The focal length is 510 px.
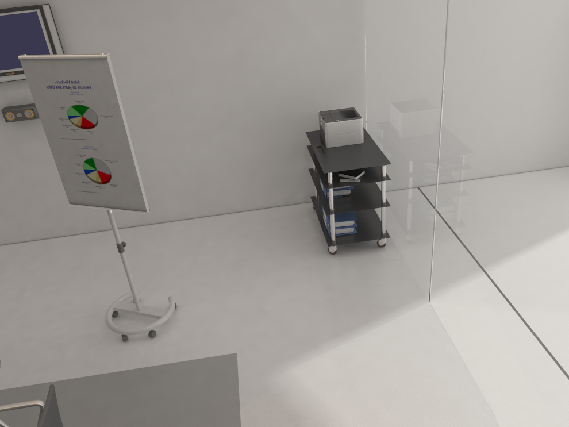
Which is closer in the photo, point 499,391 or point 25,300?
point 499,391

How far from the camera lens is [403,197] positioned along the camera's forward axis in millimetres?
4242

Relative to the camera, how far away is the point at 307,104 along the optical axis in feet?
16.5

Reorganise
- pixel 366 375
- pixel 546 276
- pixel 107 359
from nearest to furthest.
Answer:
pixel 546 276 < pixel 366 375 < pixel 107 359

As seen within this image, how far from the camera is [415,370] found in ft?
11.1

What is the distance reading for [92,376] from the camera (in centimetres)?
361

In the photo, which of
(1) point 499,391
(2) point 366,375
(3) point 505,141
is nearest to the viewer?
(3) point 505,141

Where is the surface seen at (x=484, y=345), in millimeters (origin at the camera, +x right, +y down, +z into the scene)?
(1194, 788, 3031)

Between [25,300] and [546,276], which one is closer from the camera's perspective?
[546,276]

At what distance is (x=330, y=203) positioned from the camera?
4373 mm

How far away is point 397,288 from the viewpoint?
4149mm

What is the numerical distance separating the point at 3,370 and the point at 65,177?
1.52m

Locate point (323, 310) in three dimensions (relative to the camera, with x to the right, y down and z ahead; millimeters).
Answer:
(309, 762, 3994)

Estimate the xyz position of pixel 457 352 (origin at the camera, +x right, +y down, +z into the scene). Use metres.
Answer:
(1.19, 0.95, 3.49)

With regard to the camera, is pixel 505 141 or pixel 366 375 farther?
pixel 366 375

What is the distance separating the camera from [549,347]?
7.63ft

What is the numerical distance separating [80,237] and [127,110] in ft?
4.86

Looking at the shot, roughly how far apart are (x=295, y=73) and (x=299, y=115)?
42cm

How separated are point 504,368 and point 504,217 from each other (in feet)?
2.88

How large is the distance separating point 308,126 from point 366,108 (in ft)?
1.99

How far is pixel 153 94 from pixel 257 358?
2662 mm

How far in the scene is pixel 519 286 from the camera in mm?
2520

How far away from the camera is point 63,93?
3.20 metres
